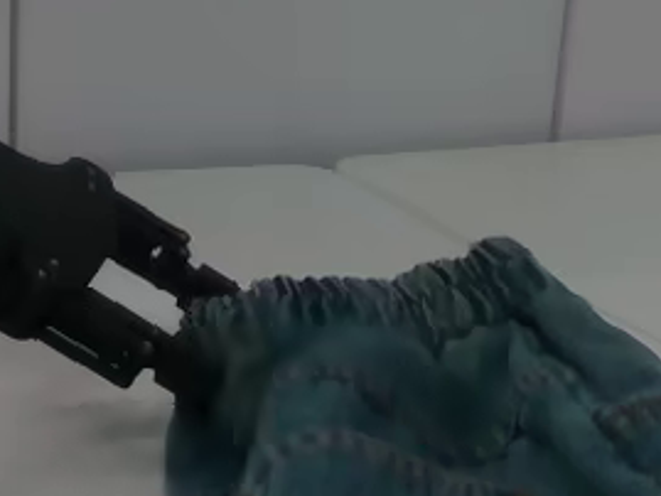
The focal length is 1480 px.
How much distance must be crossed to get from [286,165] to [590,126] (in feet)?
0.778

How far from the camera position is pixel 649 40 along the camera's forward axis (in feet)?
3.328

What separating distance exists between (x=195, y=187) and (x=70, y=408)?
0.317m

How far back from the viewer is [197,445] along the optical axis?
505 mm

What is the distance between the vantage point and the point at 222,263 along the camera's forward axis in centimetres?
72.4

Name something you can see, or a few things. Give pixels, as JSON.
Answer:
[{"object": "band", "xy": [377, 290]}]

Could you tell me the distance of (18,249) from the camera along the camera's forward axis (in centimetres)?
50.1

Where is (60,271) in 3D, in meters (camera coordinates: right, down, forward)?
(-0.091, 0.008, 0.504)

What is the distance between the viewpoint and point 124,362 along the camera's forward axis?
20.35 inches

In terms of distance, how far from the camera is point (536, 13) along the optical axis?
3.169 feet

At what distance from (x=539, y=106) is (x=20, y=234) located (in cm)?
56.1

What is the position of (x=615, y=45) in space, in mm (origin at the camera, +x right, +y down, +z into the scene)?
(194, -138, 1004)

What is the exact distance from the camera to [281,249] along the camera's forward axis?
0.753 meters

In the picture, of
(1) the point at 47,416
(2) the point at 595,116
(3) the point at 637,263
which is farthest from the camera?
(2) the point at 595,116

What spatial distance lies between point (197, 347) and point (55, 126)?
0.375m

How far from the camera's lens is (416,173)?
0.919 metres

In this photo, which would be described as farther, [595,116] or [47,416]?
[595,116]

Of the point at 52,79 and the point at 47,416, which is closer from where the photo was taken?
the point at 47,416
